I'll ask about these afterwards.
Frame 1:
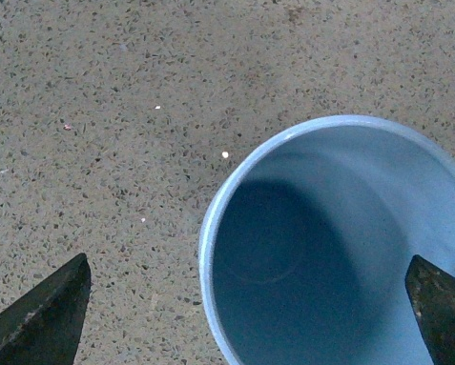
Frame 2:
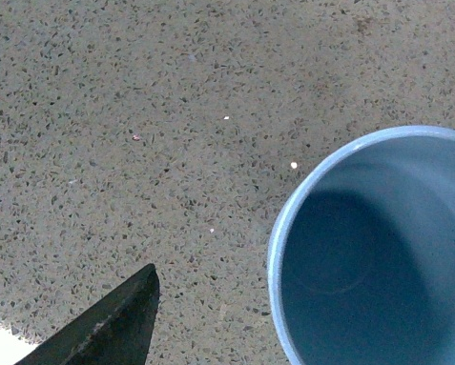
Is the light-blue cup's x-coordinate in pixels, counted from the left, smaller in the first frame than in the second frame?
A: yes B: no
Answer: A
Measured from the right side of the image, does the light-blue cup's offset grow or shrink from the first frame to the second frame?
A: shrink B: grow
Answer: A
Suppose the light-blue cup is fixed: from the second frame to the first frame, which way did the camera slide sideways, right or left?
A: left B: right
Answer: B
